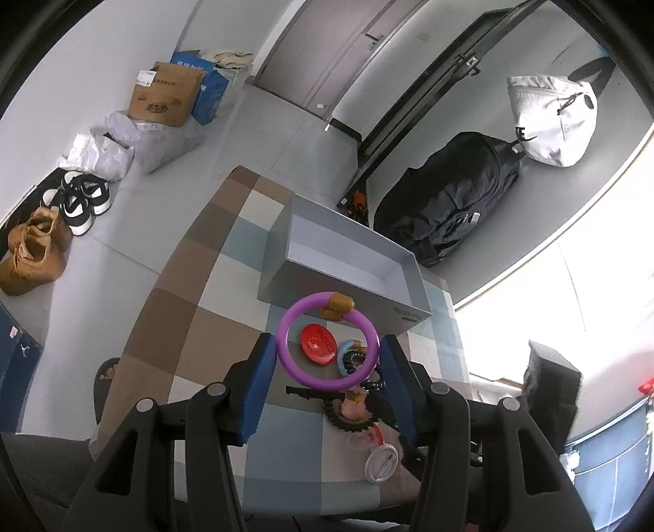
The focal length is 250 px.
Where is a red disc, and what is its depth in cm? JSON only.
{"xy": [319, 344], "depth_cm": 23.1}
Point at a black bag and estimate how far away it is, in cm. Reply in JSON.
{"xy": [441, 200], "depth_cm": 51.9}
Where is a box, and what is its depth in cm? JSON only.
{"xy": [316, 250], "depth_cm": 30.5}
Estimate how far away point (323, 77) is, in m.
1.757
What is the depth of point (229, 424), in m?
0.062
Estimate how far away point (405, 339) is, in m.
0.313
